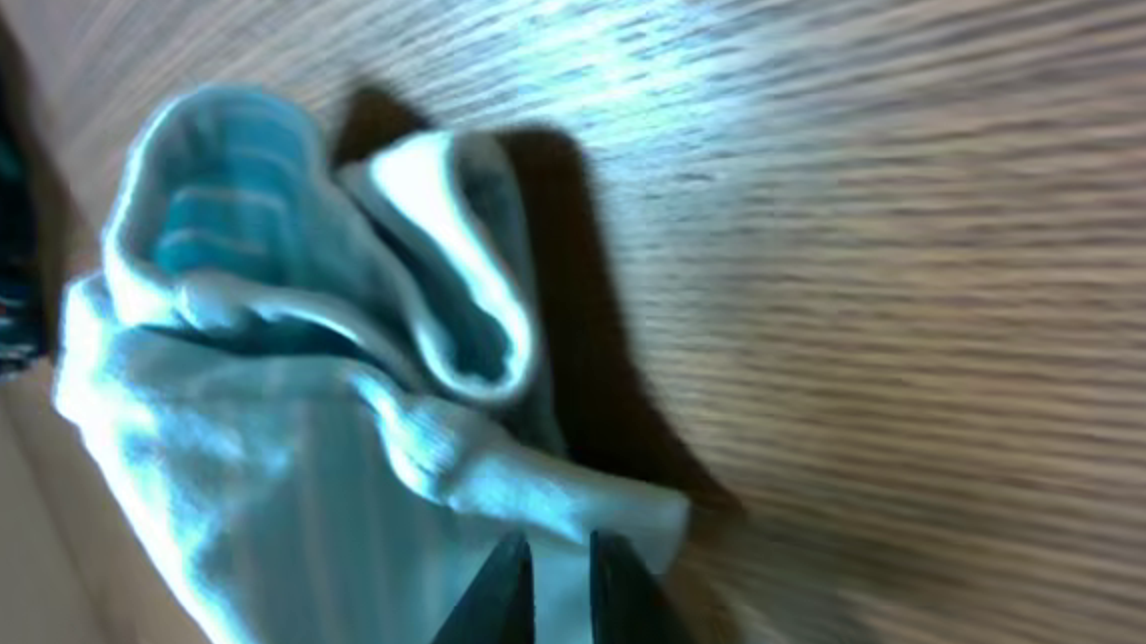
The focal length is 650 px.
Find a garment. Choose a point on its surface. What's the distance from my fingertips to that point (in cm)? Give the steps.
Where the fingertips would meet: at (574, 562), depth ≈ 9.5 cm
Garment: at (305, 369), depth ≈ 9.8 cm
Ahead = object depth - fingertip depth = 9.8 - 9.5 = 0.3 cm
Right of the fingertips ≈ -4.1 cm
Down from the fingertips ≈ -2.8 cm
Distance = sqrt(ahead^2 + right^2 + down^2) = sqrt(0.3^2 + (-4.1)^2 + (-2.8)^2) = 5.0 cm
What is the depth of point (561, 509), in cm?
9.2
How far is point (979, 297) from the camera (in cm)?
6.8
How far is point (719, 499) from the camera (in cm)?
9.8
